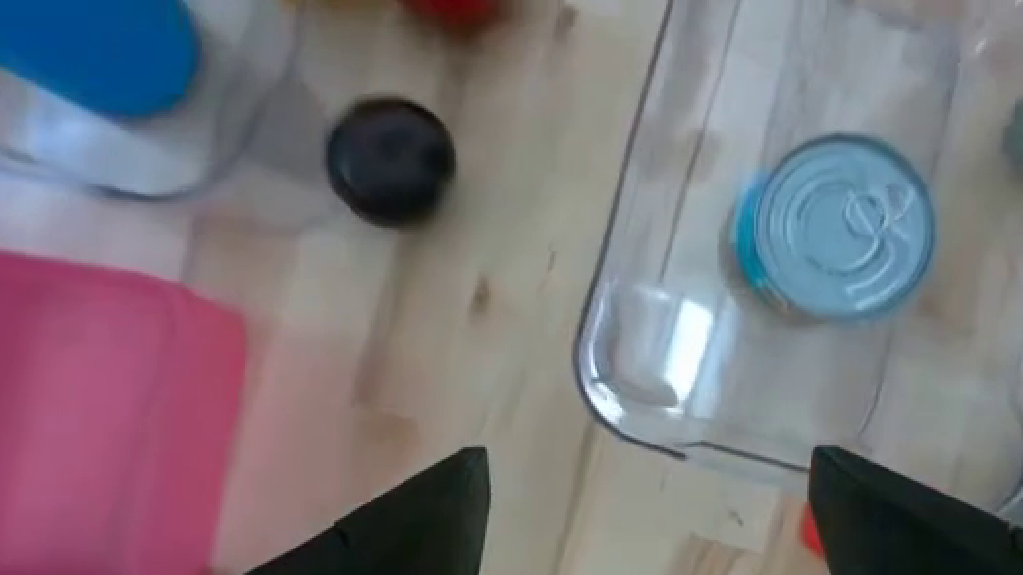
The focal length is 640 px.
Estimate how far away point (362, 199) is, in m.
0.271
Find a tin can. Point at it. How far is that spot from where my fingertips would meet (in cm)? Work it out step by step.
Where the fingertips would meet: at (655, 470), depth ≈ 11.0 cm
Tin can: at (833, 224), depth ≈ 29.1 cm
Forward = object depth - fingertip depth = 29.1 - 11.0 = 18.1 cm
Right of the fingertips ≈ 9.9 cm
Down from the fingertips ≈ -8.1 cm
Distance = √(forward² + right² + down²) = √(18.1² + 9.9² + (-8.1)²) = 22.2 cm
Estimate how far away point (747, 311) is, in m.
0.323
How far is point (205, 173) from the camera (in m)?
0.310
